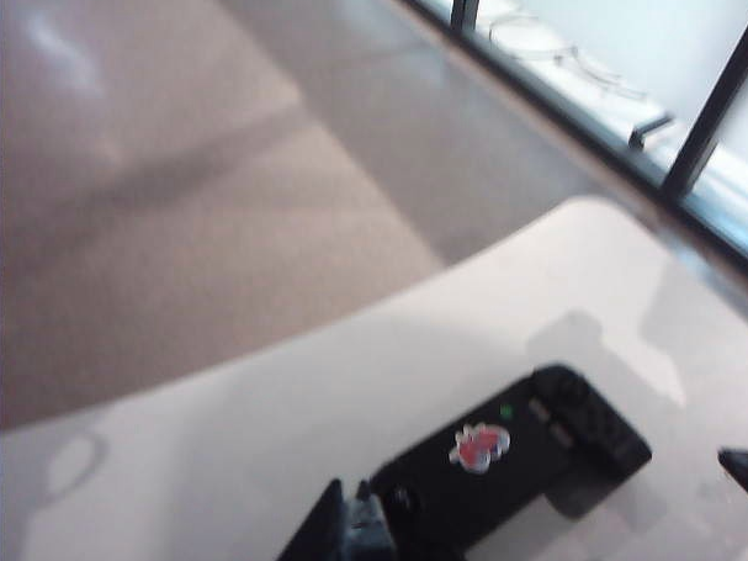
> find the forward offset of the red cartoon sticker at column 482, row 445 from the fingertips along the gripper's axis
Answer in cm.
26.0 cm
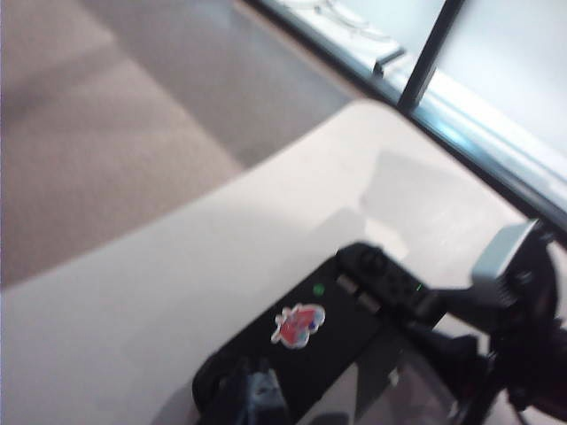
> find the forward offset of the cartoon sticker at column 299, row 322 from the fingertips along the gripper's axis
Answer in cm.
19.1 cm
